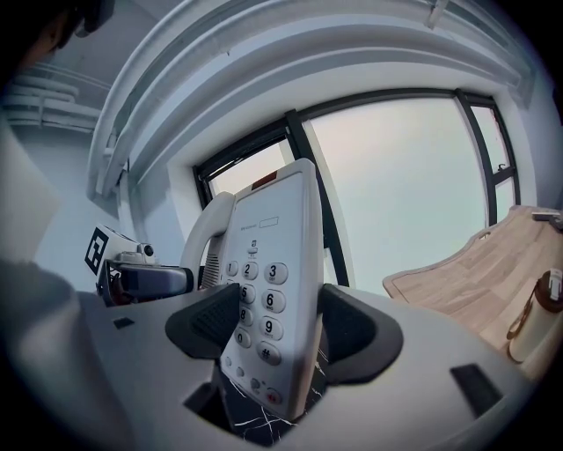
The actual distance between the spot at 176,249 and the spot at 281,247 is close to 111.2 cm.
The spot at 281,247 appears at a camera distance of 9.2 cm.
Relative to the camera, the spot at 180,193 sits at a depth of 85.3 cm.
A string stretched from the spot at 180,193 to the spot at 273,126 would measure 83.7 cm.
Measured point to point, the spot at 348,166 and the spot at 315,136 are 31.0 cm apart.
